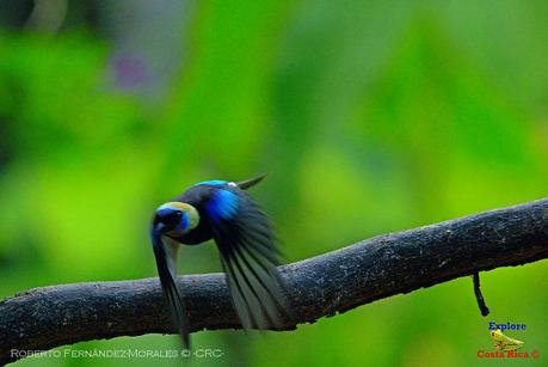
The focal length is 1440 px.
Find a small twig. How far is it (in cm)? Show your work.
Position in the image: (479, 294)
Endpoints: (474, 273), (485, 314)
Size in the image = sqrt((485 - 474)^2 + (314 - 273)^2) = 42 px
Actual size: about 2.0 cm
Depth = focal length * actual size / size in the image = 1440 * 2.0 / 42 = 68.6 cm
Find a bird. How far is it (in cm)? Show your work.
Position in the image: (233, 246)
Endpoints: (183, 193), (276, 328)
Size in the image = sqrt((276 - 183)^2 + (328 - 193)^2) = 164 px
Actual size: about 7.1 cm
Depth = focal length * actual size / size in the image = 1440 * 7.1 / 164 = 62.3 cm
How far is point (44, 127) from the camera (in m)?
0.91
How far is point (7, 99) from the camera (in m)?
0.93
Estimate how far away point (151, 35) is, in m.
0.83
